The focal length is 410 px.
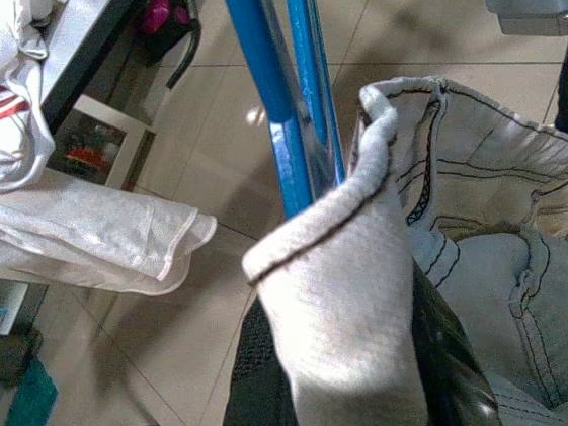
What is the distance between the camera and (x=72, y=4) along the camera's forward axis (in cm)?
46.3

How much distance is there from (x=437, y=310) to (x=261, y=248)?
3.5 centimetres

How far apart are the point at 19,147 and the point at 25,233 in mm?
112

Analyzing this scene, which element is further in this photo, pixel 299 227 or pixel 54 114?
pixel 54 114

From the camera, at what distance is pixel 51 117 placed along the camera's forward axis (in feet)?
1.41

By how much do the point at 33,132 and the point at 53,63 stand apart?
0.08 m

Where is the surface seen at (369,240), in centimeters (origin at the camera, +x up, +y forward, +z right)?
(-0.4, 6.0, 1.2)

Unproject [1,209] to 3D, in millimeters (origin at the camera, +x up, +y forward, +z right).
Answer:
(3, 445, -297)

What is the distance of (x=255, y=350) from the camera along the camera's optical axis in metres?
0.07

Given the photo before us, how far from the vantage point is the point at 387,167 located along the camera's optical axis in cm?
6.3

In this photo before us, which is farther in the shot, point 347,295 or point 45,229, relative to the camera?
point 45,229

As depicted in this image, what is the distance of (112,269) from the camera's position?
53.5 centimetres

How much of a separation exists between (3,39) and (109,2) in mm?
157

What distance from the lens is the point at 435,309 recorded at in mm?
71

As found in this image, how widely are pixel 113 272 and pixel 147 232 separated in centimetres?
6.7

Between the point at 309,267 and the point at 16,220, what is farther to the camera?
the point at 16,220

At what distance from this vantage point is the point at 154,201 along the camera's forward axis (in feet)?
1.84

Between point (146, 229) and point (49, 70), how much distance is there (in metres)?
0.21

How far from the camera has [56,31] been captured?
1.543 ft

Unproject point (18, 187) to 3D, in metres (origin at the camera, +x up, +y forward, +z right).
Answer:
(0.025, 0.421, -0.265)

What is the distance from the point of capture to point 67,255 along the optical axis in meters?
0.50
